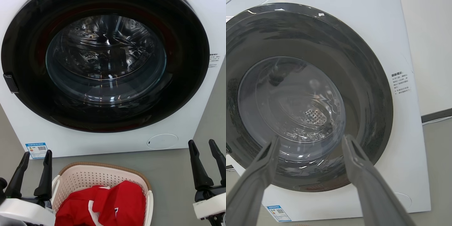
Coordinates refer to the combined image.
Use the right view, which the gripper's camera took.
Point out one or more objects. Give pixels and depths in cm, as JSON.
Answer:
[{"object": "washer", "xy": [296, 94], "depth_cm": 40.0}]

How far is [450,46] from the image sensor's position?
0.874 meters

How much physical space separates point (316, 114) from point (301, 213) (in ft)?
1.348

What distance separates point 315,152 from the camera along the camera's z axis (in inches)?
17.61

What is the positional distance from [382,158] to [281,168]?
298mm

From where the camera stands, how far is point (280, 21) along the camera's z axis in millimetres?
290

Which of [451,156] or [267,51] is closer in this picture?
[267,51]

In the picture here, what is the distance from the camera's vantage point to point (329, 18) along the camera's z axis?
288mm

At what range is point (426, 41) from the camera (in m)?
0.858

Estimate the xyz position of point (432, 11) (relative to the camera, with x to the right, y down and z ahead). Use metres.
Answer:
(0.420, -0.462, 0.805)

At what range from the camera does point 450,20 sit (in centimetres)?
82.4

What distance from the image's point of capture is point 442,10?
0.804 m

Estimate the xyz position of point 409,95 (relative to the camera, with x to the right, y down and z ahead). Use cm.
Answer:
(14.8, -3.7, 36.7)

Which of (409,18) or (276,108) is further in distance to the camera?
(409,18)

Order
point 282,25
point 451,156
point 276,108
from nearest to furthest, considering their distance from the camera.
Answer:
point 282,25, point 276,108, point 451,156

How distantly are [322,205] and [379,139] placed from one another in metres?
0.339

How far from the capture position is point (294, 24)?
0.293 metres

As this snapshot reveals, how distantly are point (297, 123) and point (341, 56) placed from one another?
0.229 metres
